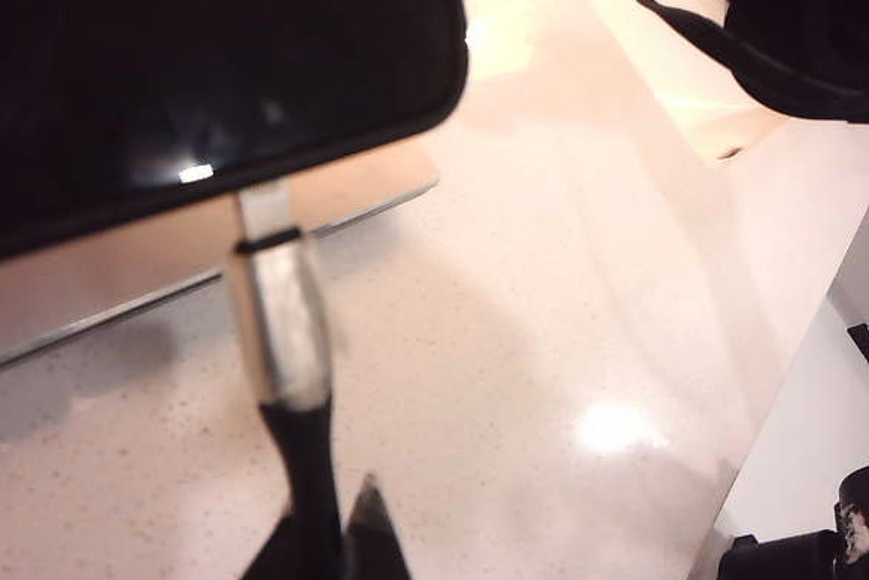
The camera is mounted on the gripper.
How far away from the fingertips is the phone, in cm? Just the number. 6.7
